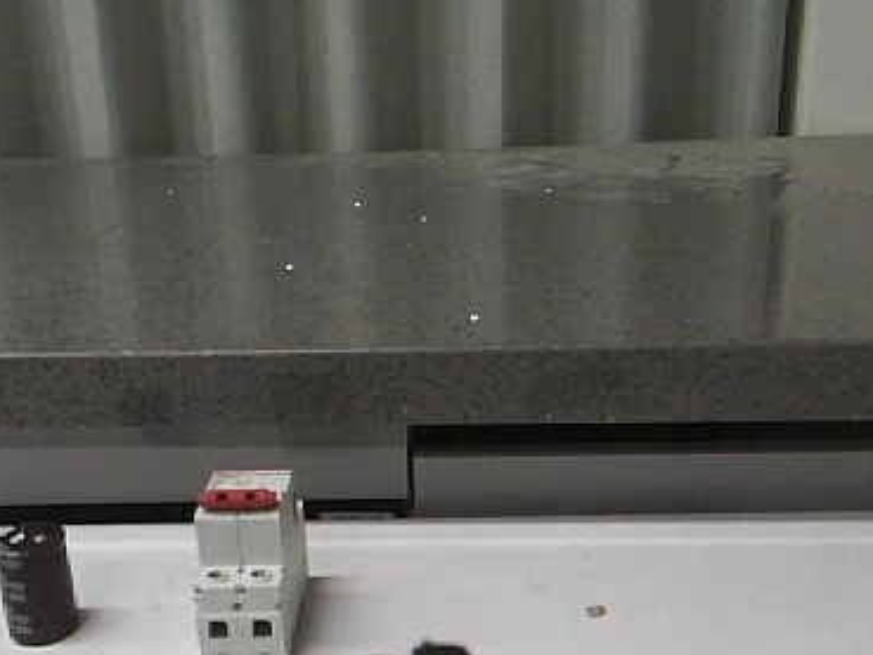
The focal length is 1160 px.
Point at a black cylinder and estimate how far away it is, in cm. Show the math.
Pixel: (31, 552)
Edge pixels: (25, 526), (49, 644)
Size in the image = sqrt((49 - 25)**2 + (644 - 526)**2) = 120 px
Actual size ~ 5.2 cm
Depth = focal length * actual size / size in the image = 1160 * 5.2 / 120 = 50.3 cm
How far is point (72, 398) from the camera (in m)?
0.570
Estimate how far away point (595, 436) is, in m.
0.611
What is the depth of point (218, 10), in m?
1.068
